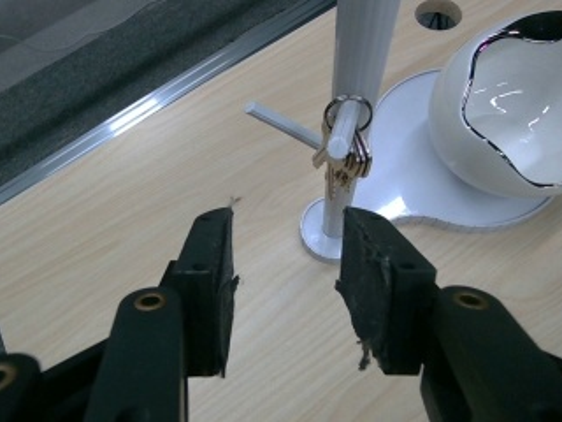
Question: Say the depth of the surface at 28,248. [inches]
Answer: 14.1 in.

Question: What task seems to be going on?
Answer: Handling keys on a stand

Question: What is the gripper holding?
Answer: Nothing

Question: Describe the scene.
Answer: An open black gripper is over a light wood-grain tabletop, facing a white stand with a ring of keys hanging from one of its pegs. Behind the stand on the right are a white bowl with a shiny silver-looking wavy rim and a white dish. A metallic table edge and a dark grey surface beyond it are visible at the upper left.

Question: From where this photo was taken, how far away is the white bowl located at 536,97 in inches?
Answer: 13.3 in.

